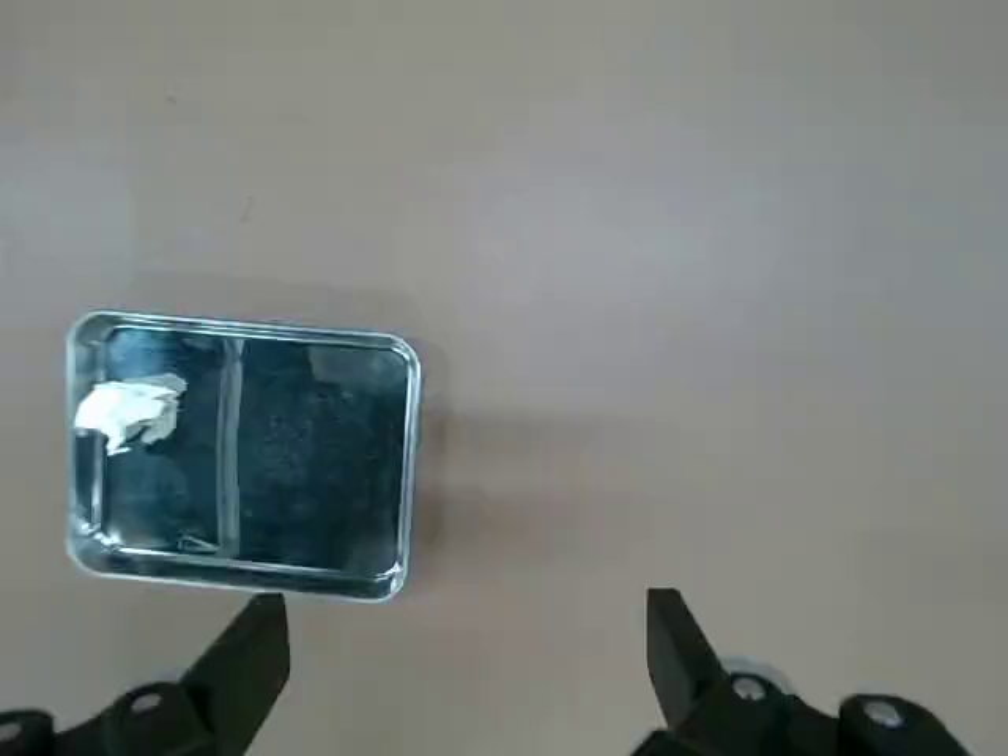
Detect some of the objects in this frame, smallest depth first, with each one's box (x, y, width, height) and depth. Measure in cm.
1. crumpled white tissue: [74, 373, 113, 82], 46.2 cm
2. clear glass container: [68, 312, 353, 288], 46.3 cm

